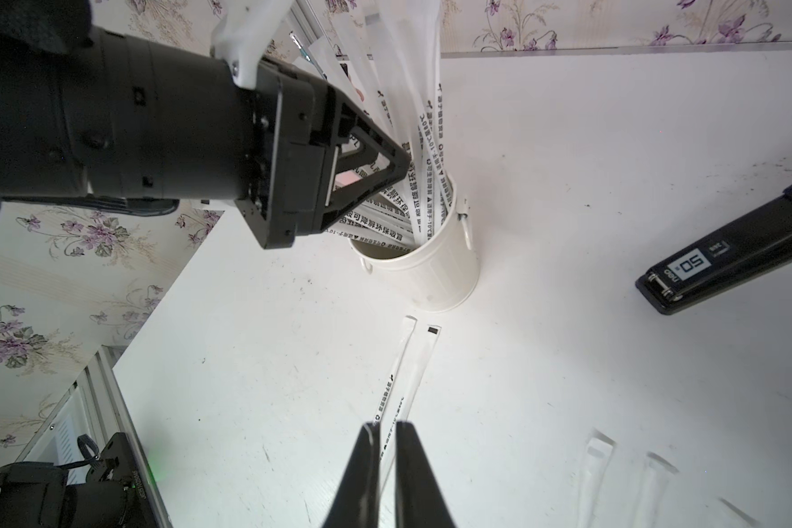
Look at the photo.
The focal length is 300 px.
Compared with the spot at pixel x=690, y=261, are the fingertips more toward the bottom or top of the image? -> bottom
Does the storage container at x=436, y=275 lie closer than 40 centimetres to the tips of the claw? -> yes
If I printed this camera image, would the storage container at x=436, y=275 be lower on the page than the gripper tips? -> no
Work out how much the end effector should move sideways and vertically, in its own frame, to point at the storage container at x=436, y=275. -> right: 4.5 centimetres, down: 3.1 centimetres
